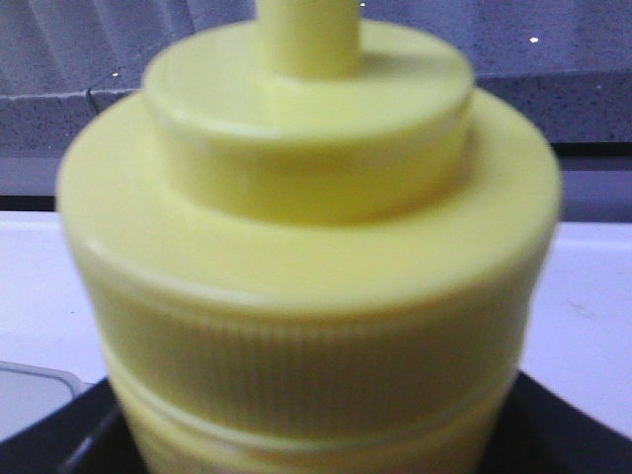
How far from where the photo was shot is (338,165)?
57mm

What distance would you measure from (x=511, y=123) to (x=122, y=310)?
20.0 cm

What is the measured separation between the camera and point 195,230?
0.061 meters

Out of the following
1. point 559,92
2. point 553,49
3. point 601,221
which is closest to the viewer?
point 559,92

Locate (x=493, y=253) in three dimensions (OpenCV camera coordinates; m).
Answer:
(0.025, 0.004, 0.069)

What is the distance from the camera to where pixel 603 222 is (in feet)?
1.005

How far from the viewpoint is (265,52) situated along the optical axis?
0.216 ft

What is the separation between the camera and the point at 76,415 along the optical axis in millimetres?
69

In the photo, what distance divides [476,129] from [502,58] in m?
0.200

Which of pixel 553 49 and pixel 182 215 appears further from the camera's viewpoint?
pixel 553 49

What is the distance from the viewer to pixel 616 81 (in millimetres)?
238

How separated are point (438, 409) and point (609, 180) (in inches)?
10.93

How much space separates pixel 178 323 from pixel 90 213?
0.022 metres

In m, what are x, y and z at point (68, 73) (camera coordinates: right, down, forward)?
(-0.172, -0.107, 0.346)

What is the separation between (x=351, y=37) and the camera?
0.063m

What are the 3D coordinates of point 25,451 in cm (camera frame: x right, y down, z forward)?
(-3.6, 2.8, 6.1)

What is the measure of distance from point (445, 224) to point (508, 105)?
0.714 ft

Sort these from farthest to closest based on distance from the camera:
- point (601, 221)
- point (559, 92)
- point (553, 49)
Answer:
point (601, 221) → point (553, 49) → point (559, 92)

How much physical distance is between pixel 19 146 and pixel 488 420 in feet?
1.206

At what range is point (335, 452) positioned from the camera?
0.063 meters

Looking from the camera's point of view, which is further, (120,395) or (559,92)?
(559,92)

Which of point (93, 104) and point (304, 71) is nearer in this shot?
point (304, 71)

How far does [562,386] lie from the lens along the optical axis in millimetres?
210
